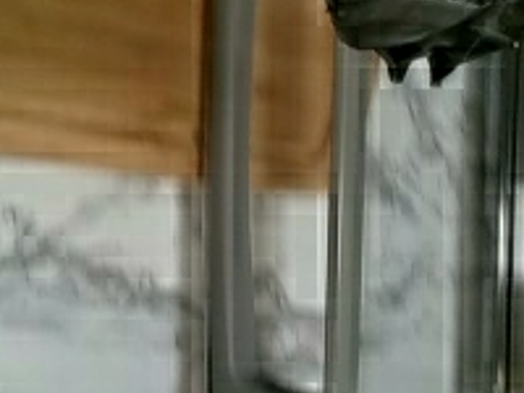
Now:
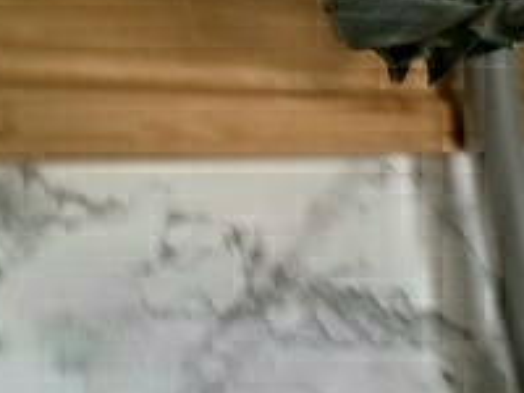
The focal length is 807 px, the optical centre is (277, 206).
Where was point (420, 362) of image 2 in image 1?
[156, 327]
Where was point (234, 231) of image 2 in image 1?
[11, 207]
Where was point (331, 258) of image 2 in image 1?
[92, 240]
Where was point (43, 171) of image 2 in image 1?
out of view
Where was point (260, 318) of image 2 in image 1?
[22, 270]
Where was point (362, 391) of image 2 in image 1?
[99, 339]
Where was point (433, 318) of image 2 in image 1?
[176, 301]
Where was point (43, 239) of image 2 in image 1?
out of view
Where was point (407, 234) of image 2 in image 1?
[160, 233]
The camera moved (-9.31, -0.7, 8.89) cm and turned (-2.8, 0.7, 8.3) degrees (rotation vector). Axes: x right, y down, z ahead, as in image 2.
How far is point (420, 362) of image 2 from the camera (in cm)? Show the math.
Match in image 1: (156, 327)
Lens distortion: small
With the camera's turn undone = (156, 327) rotated by (2.8, -0.7, -8.3) degrees = (163, 304)
Disparity in x = 163 - 420 = -257 px
Pixels from centre = 163 - 277 = -114 px
Depth = (focal length · move right - pixels from centre · move ahead) / disparity = (807 · (-9.31) - (-114) · 8.89) / (-257) = (-7513.17 - (-1013.46)) / (-257) = -6499.71 / (-257) = 25.3 cm
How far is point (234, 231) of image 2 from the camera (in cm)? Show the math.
Match in image 1: (11, 207)
Lens distortion: small
With the camera's turn undone = (11, 207) rotated by (2.8, -0.7, -8.3) degrees = (0, 207)
Disparity in x = 0 - 234 = -234 px
Pixels from centre = 0 - 277 = -277 px
Depth = (focal length · move right - pixels from centre · move ahead) / disparity = (807 · (-9.31) - (-277) · 8.89) / (-234) = (-7513.17 - (-2462.53)) / (-234) = -5050.64 / (-234) = 21.6 cm
